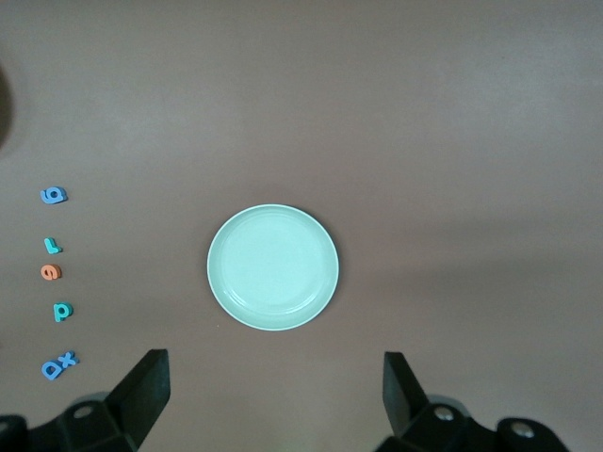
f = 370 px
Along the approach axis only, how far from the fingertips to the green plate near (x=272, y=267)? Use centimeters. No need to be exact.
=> 40
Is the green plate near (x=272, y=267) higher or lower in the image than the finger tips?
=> higher
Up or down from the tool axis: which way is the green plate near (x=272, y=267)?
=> down
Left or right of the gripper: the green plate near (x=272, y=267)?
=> left
